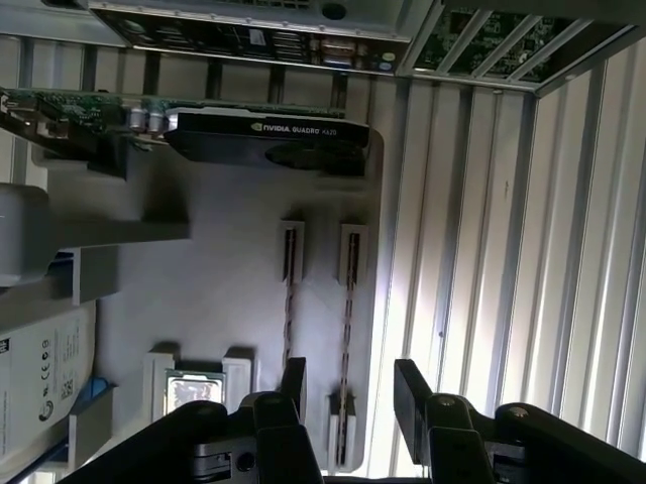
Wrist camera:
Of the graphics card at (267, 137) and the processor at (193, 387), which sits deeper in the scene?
processor

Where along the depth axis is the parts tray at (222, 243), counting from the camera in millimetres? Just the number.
244

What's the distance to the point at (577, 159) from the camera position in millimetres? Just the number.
249

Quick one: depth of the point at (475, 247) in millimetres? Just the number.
251

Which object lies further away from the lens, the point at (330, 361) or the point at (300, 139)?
point at (330, 361)

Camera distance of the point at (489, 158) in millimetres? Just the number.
247

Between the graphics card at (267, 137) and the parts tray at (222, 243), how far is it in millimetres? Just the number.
95

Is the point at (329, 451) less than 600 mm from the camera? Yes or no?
Yes.

